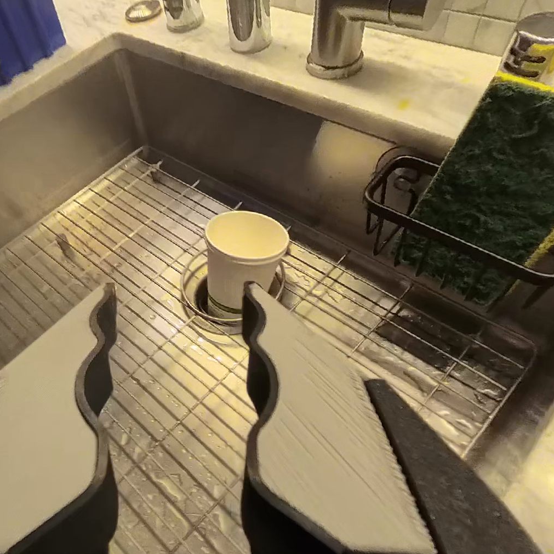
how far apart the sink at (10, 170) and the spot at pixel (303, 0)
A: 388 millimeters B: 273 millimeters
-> A
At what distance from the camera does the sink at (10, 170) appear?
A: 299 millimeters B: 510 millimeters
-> B
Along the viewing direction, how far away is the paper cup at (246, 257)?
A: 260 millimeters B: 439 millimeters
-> B
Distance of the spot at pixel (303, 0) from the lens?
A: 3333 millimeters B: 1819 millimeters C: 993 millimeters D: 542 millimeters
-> D
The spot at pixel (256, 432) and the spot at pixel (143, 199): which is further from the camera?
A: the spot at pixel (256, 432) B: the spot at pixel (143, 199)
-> B
